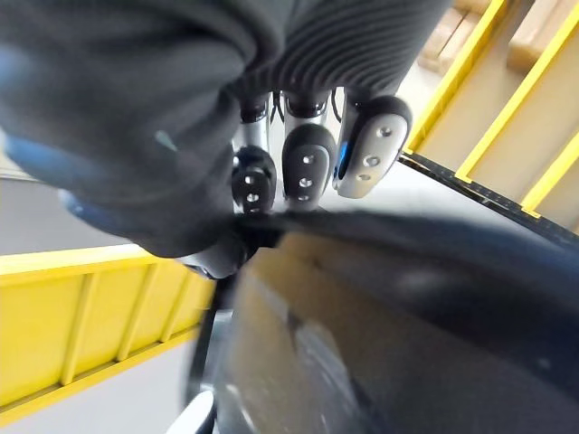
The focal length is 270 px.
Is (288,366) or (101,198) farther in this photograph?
(288,366)

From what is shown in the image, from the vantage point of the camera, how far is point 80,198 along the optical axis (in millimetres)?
62

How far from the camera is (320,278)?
9.7 cm

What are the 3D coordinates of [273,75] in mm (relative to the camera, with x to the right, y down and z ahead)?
(-2, -39, 70)

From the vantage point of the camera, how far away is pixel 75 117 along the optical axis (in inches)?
1.95

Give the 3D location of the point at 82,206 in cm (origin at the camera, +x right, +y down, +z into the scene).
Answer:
(-4.8, -0.5, 6.6)

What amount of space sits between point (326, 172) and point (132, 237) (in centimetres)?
7.3

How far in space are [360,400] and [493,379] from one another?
0.04m

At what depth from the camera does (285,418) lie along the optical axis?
11.5 centimetres

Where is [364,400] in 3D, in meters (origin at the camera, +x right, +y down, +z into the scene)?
(0.026, 0.054, 0.086)

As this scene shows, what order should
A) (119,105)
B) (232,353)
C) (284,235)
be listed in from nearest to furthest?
1. (119,105)
2. (284,235)
3. (232,353)

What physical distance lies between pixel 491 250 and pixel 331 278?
46mm

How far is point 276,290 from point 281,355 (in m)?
0.03

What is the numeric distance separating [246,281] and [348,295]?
0.04 m

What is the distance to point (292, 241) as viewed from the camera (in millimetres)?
100

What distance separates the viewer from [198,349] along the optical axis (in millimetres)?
143

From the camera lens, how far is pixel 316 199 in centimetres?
12.0

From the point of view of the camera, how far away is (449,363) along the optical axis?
0.07m

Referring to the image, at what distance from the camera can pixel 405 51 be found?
6.6cm

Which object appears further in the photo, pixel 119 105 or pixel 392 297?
pixel 392 297

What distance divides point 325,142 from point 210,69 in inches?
2.30

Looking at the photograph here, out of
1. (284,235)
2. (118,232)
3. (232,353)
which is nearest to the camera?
(118,232)
